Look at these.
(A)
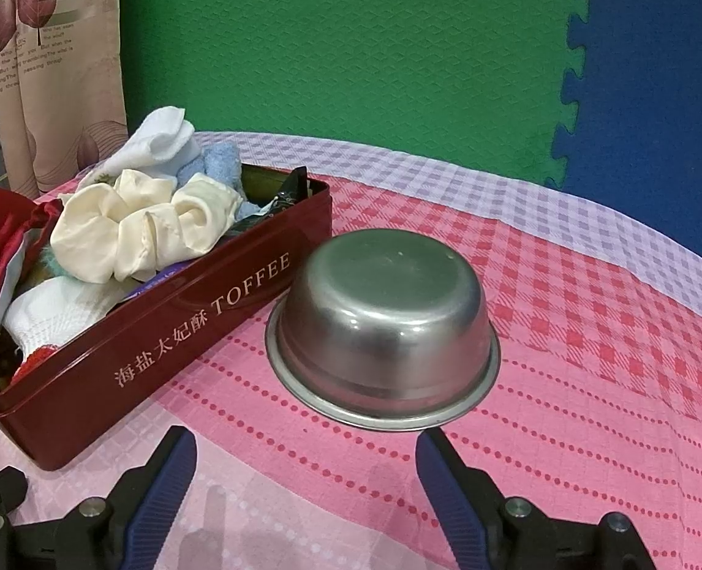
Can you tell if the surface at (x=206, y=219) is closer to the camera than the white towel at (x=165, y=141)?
yes
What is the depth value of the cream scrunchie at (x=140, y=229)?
15.1 cm
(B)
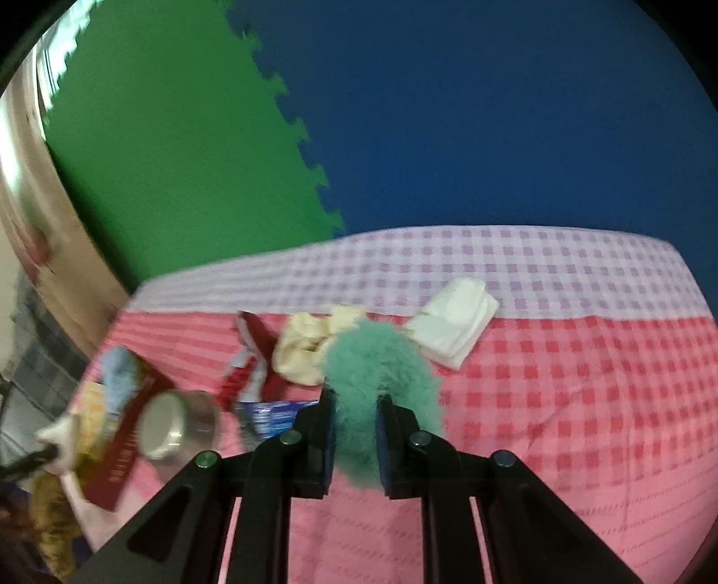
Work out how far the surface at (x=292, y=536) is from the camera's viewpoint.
15.7 cm
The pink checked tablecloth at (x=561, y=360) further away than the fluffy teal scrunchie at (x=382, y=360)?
yes
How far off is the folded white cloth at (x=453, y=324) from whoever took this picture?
23.3 cm
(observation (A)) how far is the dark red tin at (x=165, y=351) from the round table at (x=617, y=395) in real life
24.8 cm
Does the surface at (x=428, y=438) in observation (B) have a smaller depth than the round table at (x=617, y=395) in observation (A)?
yes
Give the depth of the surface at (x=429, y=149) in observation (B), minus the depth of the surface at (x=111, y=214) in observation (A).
14.6 cm
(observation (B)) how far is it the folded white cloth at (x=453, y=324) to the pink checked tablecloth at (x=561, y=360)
11.3 cm
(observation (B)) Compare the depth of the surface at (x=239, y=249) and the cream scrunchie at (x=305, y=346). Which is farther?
the surface at (x=239, y=249)
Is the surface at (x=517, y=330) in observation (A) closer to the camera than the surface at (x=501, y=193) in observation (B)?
yes
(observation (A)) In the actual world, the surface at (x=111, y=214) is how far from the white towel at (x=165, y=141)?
7.7 cm
